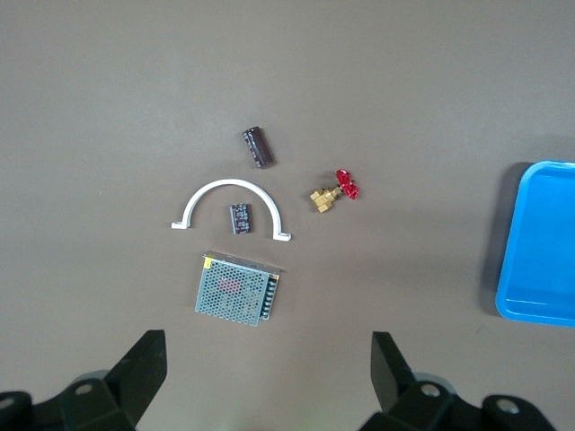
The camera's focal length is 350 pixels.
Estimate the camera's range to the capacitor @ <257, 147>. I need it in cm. About 55.3 centimetres.
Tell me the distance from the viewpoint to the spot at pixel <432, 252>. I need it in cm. About 59.1 centimetres.
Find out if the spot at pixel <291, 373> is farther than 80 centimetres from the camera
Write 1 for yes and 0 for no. 0
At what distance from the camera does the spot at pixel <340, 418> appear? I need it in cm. About 64.8 centimetres.
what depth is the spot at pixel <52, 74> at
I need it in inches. About 22.5 inches.
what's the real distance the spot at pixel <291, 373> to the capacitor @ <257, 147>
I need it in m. About 0.411 metres.
